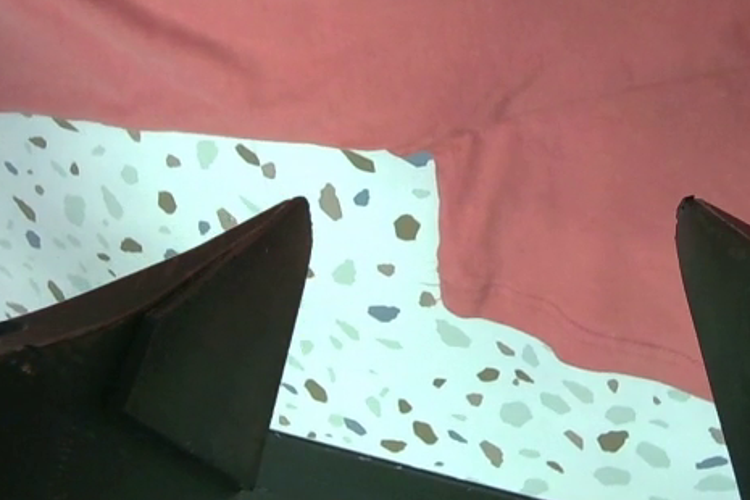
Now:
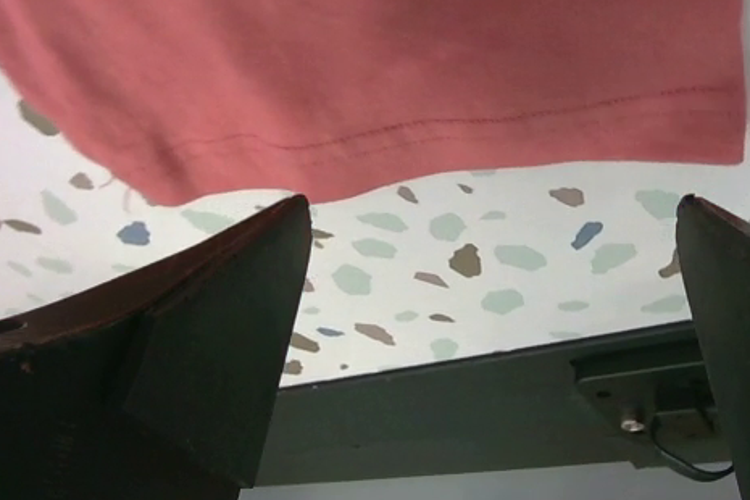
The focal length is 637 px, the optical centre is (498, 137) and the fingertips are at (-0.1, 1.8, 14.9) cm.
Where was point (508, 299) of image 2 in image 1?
[618, 476]
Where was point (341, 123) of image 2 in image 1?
[628, 329]
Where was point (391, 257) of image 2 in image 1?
[560, 413]
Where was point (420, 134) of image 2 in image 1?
[667, 357]
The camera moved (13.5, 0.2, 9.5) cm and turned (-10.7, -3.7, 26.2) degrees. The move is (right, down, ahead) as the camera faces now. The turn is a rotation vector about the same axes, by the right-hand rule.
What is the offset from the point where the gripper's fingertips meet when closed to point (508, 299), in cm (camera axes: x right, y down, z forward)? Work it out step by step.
In image 1: (618, 476)
Lens distortion: small
Corrected for the turn = (618, 476) rotated by (10.7, 3.7, -26.2) degrees = (756, 255)
Shift in x = 756 - 508 = 248 px
Pixels from centre = 756 - 498 = 258 px
Depth = (focal length * move right - pixels from centre * move ahead) / shift = (637 * 13.5 - 258 * 9.5) / 248 = (8599.5 - 2451) / 248 = 6148.5 / 248 = 24.8 cm
Right of the camera = (x - centre x) * depth / focal length = (508 - 498) * 24.8 / 637 = 0.4 cm
Down from the camera = (y - centre y) * depth / focal length = (299 - 137) * 24.8 / 637 = 6.3 cm
From the fingertips = (right, down, depth) - fingertips = (0.4, 6.3, 24.8) - (-0.1, 1.8, 14.9) = (0.5, 4.5, 9.9) cm
Between the fingers? no
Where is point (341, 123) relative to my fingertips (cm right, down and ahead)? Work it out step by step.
In image 1: (628, 329)
Lens distortion: small
Corrected for the turn = (628, 329) rotated by (10.7, 3.7, -26.2) degrees = (711, 127)
Shift in x = 711 - 341 = 370 px
Pixels from centre = 711 - 498 = 213 px
Depth = (focal length * move right - pixels from centre * move ahead) / shift = (637 * 13.5 - 213 * 9.5) / 370 = (8599.5 - 2023.5) / 370 = 6576 / 370 = 17.8 cm
Right of the camera = (x - centre x) * depth / focal length = (341 - 498) * 17.8 / 637 = -4.4 cm
Down from the camera = (y - centre y) * depth / focal length = (123 - 137) * 17.8 / 637 = -0.4 cm
From the fingertips = (right, down, depth) - fingertips = (-4.4, -0.4, 17.8) - (-0.1, 1.8, 14.9) = (-4.3, -2.2, 2.9) cm
Between the fingers? no
